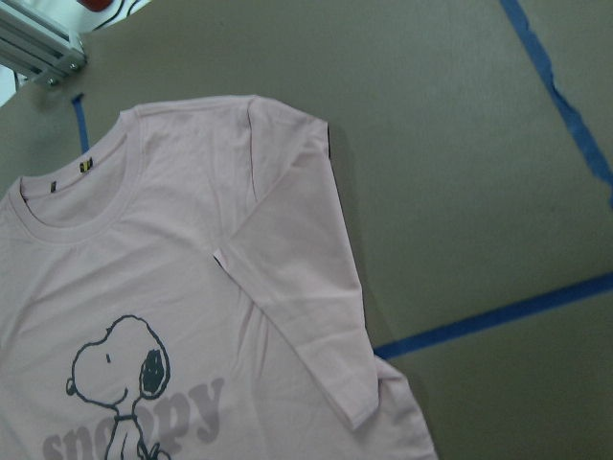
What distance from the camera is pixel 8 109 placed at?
52.4 cm

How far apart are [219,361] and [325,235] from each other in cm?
13.2

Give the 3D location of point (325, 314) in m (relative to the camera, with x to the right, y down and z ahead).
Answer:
(0.013, 0.063, 0.321)

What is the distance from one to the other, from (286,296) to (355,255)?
62 millimetres

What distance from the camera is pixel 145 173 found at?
0.42 meters

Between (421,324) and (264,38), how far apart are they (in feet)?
0.90

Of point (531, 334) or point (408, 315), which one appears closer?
point (531, 334)

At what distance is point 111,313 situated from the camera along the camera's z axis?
0.41 m

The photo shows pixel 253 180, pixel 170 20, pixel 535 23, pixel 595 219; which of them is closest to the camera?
pixel 595 219

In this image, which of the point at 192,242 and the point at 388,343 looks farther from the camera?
the point at 192,242

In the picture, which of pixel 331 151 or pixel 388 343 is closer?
pixel 388 343

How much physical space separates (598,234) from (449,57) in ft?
0.51

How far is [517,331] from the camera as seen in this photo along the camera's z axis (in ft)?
0.90

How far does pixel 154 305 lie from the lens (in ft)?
1.27

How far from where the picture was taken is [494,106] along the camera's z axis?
0.994 ft

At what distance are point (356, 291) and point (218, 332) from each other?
0.396 feet

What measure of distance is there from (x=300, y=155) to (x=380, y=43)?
107mm

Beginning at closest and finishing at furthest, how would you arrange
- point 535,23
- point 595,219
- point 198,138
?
point 595,219
point 535,23
point 198,138

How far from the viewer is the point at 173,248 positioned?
0.39 meters

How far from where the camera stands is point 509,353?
10.78 inches

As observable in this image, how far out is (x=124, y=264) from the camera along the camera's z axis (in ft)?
1.35

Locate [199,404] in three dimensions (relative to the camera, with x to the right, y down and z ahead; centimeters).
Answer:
(-8.6, 14.1, 35.4)

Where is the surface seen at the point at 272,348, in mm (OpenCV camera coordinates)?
(-27, 91, 337)
